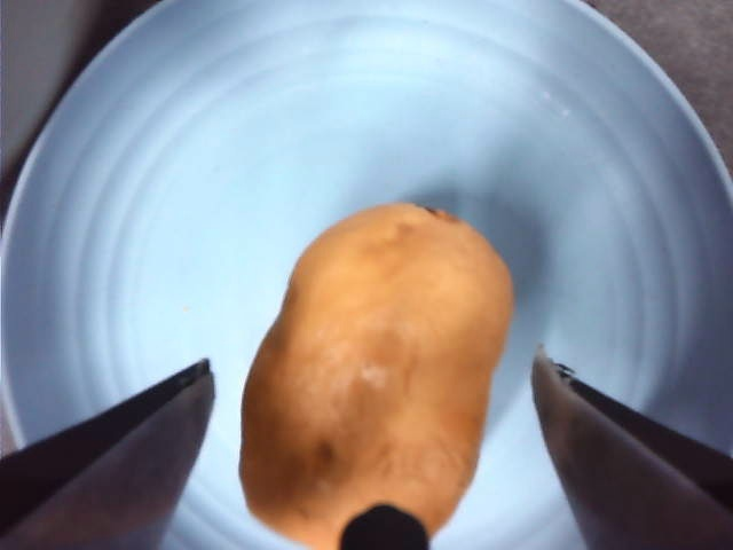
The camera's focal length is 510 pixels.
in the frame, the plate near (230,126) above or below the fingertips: above
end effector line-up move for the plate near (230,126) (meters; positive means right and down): [-0.04, -0.06]
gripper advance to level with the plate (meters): 0.04
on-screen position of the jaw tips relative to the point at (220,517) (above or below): above
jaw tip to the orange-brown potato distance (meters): 0.03
